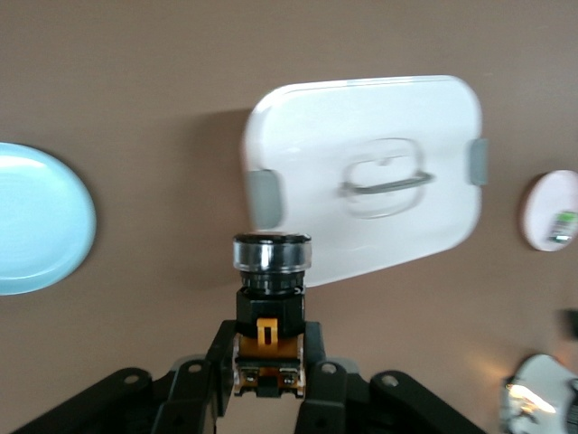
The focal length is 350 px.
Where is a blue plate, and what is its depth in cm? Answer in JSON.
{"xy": [47, 208], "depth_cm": 43.8}
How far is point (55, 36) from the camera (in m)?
0.418
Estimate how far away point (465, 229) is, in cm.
51.0
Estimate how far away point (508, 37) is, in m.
0.667
